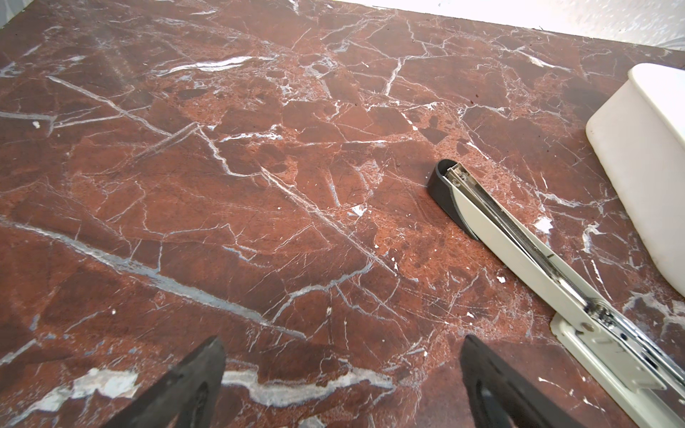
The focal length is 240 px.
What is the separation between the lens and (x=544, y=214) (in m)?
0.23

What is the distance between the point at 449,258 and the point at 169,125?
0.27m

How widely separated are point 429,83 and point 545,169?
0.16 meters

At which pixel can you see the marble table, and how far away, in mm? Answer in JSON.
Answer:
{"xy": [259, 186], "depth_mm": 203}

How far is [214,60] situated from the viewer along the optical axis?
0.27 meters

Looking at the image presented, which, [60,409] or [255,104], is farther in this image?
[255,104]

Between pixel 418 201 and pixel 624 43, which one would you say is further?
pixel 624 43

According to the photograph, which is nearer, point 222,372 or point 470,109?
point 222,372

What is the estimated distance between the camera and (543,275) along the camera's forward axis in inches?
6.58

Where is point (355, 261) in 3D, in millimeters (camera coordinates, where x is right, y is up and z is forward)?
(11, -35, 182)

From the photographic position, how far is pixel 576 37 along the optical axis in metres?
0.43

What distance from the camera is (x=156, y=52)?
0.878 feet

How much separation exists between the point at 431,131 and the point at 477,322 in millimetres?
182

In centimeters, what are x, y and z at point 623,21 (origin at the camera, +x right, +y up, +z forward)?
(53.9, 34.2, 45.9)

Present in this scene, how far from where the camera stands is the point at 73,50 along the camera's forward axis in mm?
252

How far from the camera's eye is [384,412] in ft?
0.46

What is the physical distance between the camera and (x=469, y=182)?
19.7 cm

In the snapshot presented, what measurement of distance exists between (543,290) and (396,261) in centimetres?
10.4
